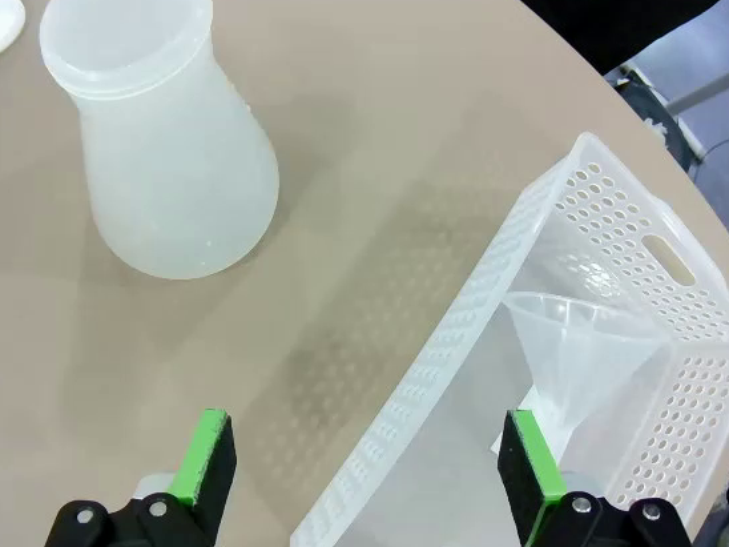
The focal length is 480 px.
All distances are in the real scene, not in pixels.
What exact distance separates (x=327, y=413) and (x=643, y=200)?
22.1 cm

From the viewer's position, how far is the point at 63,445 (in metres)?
0.224

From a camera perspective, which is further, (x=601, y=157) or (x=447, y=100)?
(x=447, y=100)

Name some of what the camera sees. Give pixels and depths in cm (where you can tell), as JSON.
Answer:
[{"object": "flask", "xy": [166, 144], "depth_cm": 13.7}, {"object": "clear funnel", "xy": [580, 346]}]

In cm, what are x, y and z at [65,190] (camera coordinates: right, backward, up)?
(-17.5, -24.1, 5.0)

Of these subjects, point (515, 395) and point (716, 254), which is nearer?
point (515, 395)

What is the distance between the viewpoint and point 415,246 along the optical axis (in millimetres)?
284

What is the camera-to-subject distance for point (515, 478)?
4.61 inches

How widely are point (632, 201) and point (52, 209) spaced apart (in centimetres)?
34.2

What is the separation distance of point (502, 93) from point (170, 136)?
25.2cm

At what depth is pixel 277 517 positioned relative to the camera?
9.72 inches

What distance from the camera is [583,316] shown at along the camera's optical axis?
307mm

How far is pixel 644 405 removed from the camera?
0.313 meters

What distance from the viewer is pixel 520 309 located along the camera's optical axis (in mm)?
296

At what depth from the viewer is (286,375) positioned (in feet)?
0.848

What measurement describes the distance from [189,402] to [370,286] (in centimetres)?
12.2

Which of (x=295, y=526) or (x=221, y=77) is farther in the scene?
(x=295, y=526)

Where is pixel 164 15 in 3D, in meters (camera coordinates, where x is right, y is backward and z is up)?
(-0.049, -0.100, 0.064)
